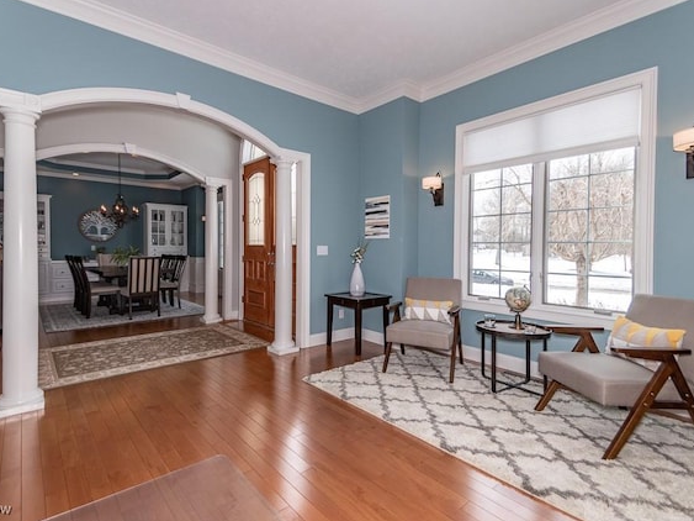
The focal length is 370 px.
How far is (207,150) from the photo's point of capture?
20.2ft

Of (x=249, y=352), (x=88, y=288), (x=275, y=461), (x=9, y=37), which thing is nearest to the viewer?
(x=275, y=461)

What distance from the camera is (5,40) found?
104 inches

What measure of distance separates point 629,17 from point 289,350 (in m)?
4.35

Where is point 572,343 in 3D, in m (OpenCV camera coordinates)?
(2.01, 0.74, 3.41)

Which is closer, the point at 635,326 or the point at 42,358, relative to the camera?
the point at 635,326

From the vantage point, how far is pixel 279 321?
435 cm

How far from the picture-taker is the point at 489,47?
3.65 meters

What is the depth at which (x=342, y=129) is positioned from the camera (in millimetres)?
4864

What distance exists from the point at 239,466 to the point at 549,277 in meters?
3.12

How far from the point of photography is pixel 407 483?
1968 mm

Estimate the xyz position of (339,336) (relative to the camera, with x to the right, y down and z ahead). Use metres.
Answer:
(-0.10, 0.99, 4.93)

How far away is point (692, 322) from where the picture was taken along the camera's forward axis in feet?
7.96

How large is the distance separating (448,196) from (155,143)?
175 inches

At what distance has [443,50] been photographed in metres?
3.69

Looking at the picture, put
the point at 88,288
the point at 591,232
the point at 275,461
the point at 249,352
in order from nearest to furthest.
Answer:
the point at 275,461 → the point at 591,232 → the point at 249,352 → the point at 88,288

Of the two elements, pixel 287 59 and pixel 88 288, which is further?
pixel 88 288

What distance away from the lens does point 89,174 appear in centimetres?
851

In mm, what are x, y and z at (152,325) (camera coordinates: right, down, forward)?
(-2965, 981, 5623)

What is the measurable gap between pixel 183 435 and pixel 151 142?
4.78m

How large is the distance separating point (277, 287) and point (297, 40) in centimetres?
256

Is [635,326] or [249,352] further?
[249,352]

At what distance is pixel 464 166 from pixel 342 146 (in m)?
1.58
